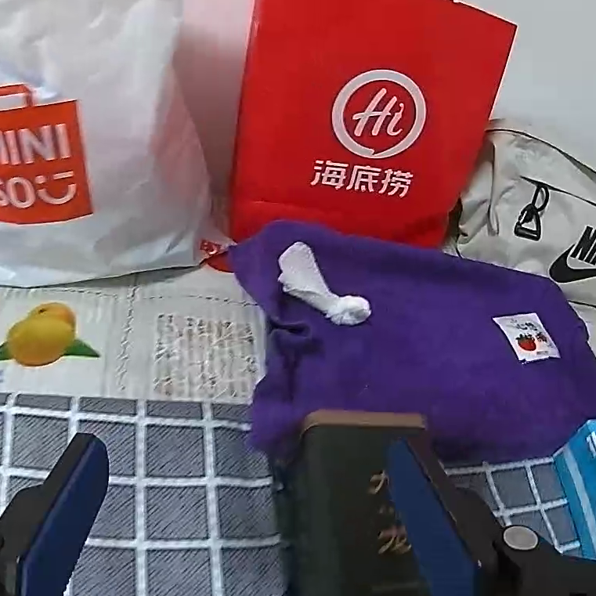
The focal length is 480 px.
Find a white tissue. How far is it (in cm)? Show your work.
Pixel: (301, 279)
Edge pixels: (281, 254), (356, 324)
Span in the image = sqrt((356 - 281)**2 + (324 - 254)**2) = 103 px
Physical span ~ 8.4 cm
Distance from the camera = focal length * physical span / span in the image = 480 * 8.4 / 103 = 39.1 cm
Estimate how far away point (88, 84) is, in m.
0.254
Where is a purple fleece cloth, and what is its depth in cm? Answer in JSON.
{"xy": [432, 354], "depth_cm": 39.4}
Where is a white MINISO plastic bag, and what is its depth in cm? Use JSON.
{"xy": [49, 124], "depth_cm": 26.2}
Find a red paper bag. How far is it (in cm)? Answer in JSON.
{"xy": [371, 81], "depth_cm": 35.4}
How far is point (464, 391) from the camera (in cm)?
36.9
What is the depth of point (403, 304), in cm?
43.5
